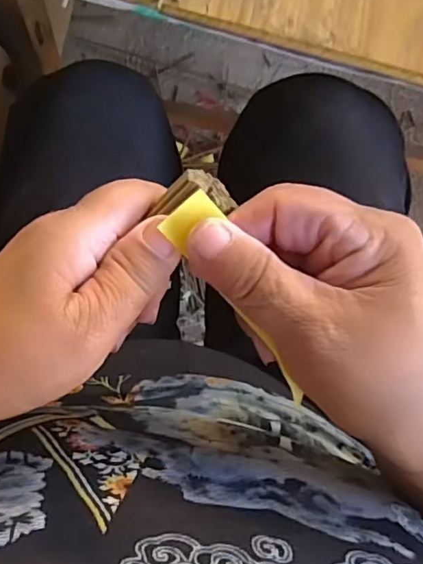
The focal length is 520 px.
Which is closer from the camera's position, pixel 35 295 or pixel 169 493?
pixel 35 295

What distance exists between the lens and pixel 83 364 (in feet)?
0.566

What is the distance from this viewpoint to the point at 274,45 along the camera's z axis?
0.385 m

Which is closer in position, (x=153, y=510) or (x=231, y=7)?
(x=153, y=510)

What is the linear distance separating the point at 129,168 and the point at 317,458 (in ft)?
0.832

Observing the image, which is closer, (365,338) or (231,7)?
(365,338)

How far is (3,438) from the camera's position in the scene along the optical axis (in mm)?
201

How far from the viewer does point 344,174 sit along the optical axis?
38.5 centimetres

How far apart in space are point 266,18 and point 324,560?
1.112 feet

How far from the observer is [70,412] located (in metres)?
0.231

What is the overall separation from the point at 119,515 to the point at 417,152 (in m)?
0.585

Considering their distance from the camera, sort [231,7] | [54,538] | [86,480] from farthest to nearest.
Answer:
1. [231,7]
2. [86,480]
3. [54,538]

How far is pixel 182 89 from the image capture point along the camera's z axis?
31.94 inches

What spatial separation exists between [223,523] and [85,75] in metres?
0.338

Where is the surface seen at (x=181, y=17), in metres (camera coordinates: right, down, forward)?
(-0.024, -0.190, 0.377)

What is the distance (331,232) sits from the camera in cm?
18.0

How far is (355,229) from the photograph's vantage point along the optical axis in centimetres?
17.8

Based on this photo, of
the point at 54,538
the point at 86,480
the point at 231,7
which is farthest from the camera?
the point at 231,7

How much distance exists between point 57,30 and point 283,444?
75.4cm

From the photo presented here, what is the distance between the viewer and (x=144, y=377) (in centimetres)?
33.3

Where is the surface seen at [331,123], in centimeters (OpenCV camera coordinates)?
(8.1, -11.1, 38.5)

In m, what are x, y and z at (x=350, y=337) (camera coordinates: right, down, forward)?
(0.042, 0.018, 0.175)

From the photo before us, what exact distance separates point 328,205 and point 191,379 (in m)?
0.181
